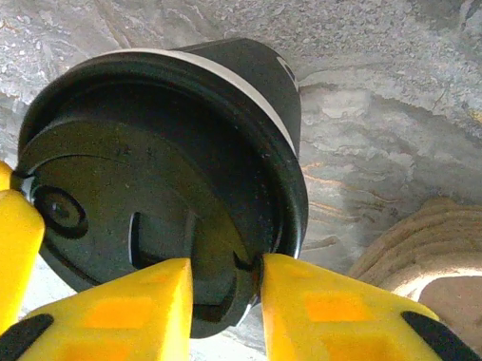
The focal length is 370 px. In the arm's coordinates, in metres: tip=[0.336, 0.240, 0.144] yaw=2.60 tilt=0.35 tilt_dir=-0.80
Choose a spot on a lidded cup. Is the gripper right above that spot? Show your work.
Lidded cup: at (154, 190)
Going straight down, the gripper lands at: (229, 268)
Offset right in the image ~ -0.019 m
Offset up in the image ~ 0.020 m
Image right, in the arm's axes = (cos(yaw), sin(yaw)) = (cos(2.60), sin(2.60)) = (-0.857, 0.516)
Image up, in the arm's axes = (-sin(yaw), cos(yaw)) = (-0.516, -0.857)
Move = offset right * image right + offset up * image up = -0.019 * (-0.857, 0.516) + 0.020 * (-0.516, -0.857) = (0.006, -0.027) m
New position = tip + move = (0.336, 0.240) + (0.006, -0.027) = (0.342, 0.213) m
Length of the move = sqrt(0.006**2 + (-0.027)**2) = 0.028 m
Lined up (within 0.02 m)? 0.028 >= 0.02, so no
